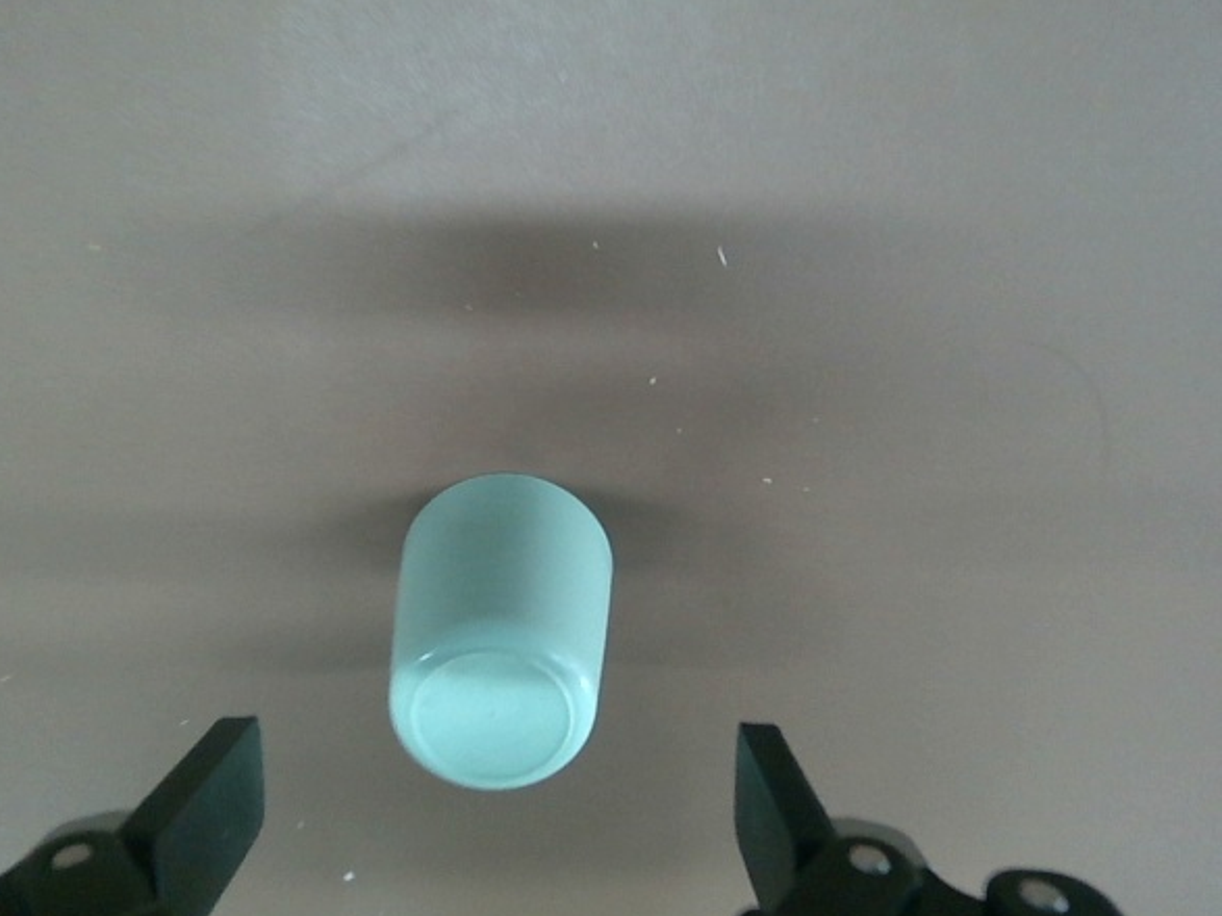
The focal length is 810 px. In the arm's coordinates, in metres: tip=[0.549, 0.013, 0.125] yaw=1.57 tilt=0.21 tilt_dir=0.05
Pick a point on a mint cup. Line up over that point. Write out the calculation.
Mint cup: pixel (500, 631)
Spot straight below the gripper: (517, 592)
Offset right in the image: about -0.004 m
Offset up in the image: about -0.004 m
Image right, in the arm's axes = (cos(yaw), sin(yaw)) = (cos(1.57), sin(1.57)) = (0.001, 1.000)
Image up, in the arm's axes = (-sin(yaw), cos(yaw)) = (-1.000, 0.001)
Move = offset right * image right + offset up * image up = -0.004 * (0.001, 1.000) + (-0.004) * (-1.000, 0.001) = (0.004, -0.004) m
New position = tip + move = (0.549, 0.013) + (0.004, -0.004) = (0.553, 0.009) m
Length of the move = sqrt(0.004^2 + (-0.004)^2) = 0.006 m
Lined up before the move (within 0.02 m)? 0.006 < 0.02, so yes
